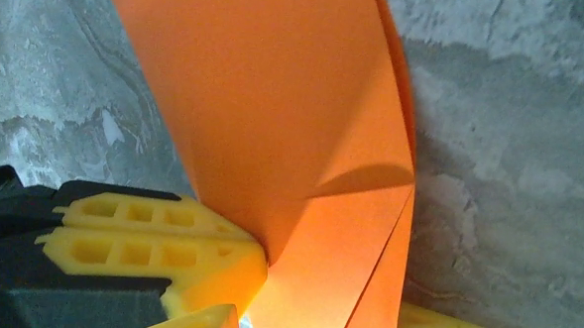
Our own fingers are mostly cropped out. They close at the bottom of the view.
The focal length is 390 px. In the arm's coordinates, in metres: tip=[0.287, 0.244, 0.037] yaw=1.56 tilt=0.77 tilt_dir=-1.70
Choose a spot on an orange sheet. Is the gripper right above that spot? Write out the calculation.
Orange sheet: at (264, 39)
Spot straight below the gripper: (354, 283)
Offset right in the image ≈ -0.030 m
Offset up in the image ≈ 0.064 m
Image right, in the arm's axes = (cos(yaw), sin(yaw)) = (cos(1.56), sin(1.56)) = (0.011, 1.000)
Image up, in the arm's axes = (-sin(yaw), cos(yaw)) = (-1.000, 0.011)
Move = offset right × image right + offset up × image up = -0.030 × (0.011, 1.000) + 0.064 × (-1.000, 0.011) = (-0.064, -0.029) m
New position = tip + move = (0.287, 0.244) + (-0.064, -0.029) = (0.223, 0.215) m
Distance to move = √((-0.064)² + (-0.029)²) = 0.070 m
Lined up (within 0.02 m)? 0.070 ≥ 0.02, so no
